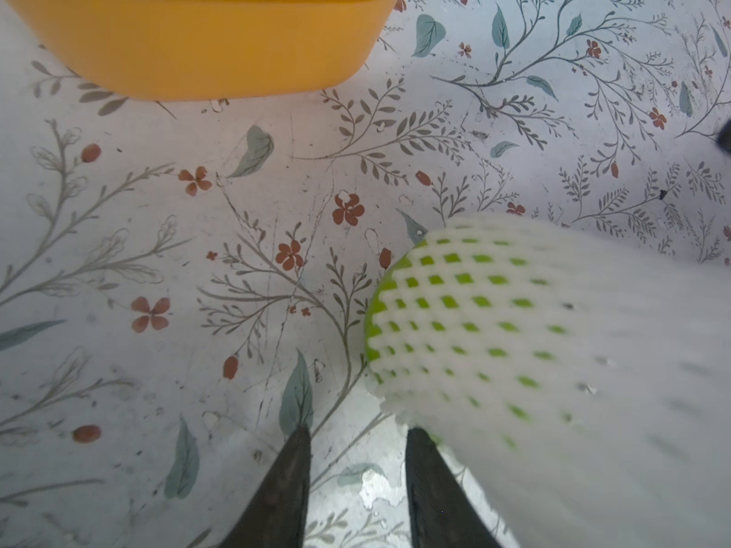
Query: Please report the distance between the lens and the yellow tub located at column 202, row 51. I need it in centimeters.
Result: 10.7 centimeters
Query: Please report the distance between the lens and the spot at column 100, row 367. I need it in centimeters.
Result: 10.9 centimeters
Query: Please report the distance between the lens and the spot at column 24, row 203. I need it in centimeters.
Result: 11.0 centimeters
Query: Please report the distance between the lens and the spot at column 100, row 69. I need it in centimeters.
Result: 10.6 centimeters
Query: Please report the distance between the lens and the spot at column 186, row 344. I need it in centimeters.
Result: 11.8 centimeters
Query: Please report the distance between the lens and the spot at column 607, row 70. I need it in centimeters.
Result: 22.5 centimeters
